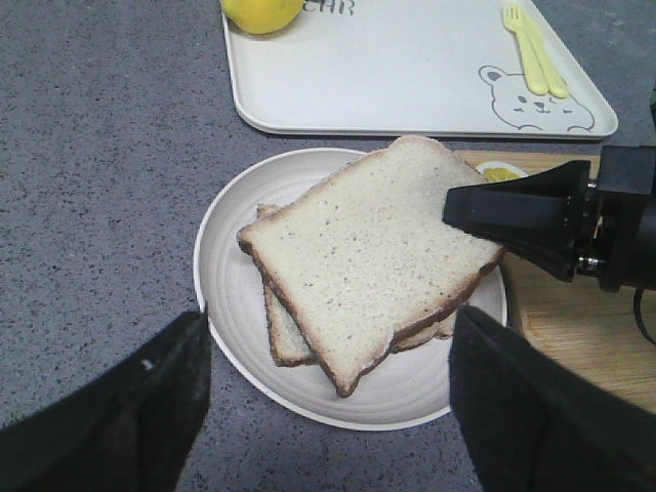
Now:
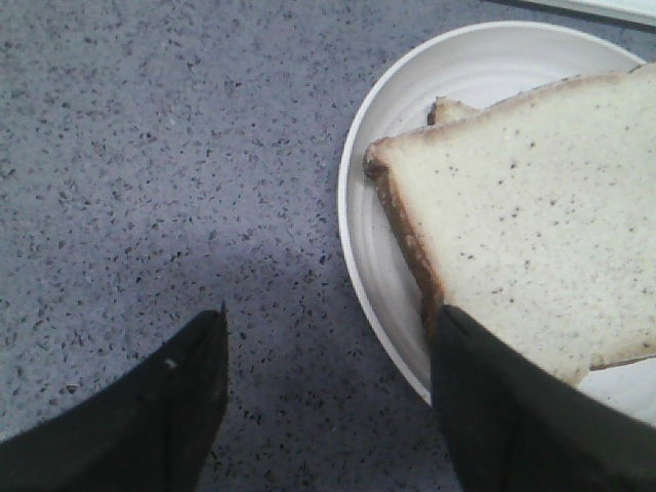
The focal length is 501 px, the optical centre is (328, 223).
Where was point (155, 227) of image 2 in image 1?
[65, 329]
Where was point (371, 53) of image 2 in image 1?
[214, 185]
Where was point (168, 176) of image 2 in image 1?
[72, 292]
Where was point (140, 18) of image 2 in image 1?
[41, 189]
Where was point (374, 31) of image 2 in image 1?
[215, 170]
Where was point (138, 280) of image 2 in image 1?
[56, 368]
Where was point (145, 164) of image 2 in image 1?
[53, 287]
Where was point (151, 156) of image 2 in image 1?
[57, 281]
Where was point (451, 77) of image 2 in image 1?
[269, 190]
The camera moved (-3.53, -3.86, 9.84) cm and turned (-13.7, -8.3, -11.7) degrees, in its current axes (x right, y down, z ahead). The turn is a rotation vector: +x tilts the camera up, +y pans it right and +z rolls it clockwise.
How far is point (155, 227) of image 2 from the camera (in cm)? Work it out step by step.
Same point in image 1: (65, 329)
Lens distortion: small
With the camera's turn undone = (65, 329) rotated by (13.7, 8.3, 11.7) degrees = (150, 161)
Shift in y = 161 - 227 = -66 px
Pixels from centre = 161 - 223 = -62 px
Depth = (focal length · move down - pixels from centre · move ahead) / shift = (501 · (-3.86) - (-62) · 9.84) / (-66) = (-1933.86 - (-610.08)) / (-66) = -1323.78 / (-66) = 20.1 cm
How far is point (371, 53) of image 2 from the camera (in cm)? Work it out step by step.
Same point in image 1: (214, 185)
Lens distortion: small
With the camera's turn undone = (214, 185) rotated by (13.7, 8.3, 11.7) degrees = (307, 47)
Shift in x = 307 - 371 = -64 px
Pixels from centre = 307 - 328 = -21 px
Depth = (focal length · move right - pixels from centre · move ahead) / shift = (501 · (-3.53) - (-21) · 9.84) / (-64) = (-1768.53 - (-206.64)) / (-64) = -1561.89 / (-64) = 24.4 cm
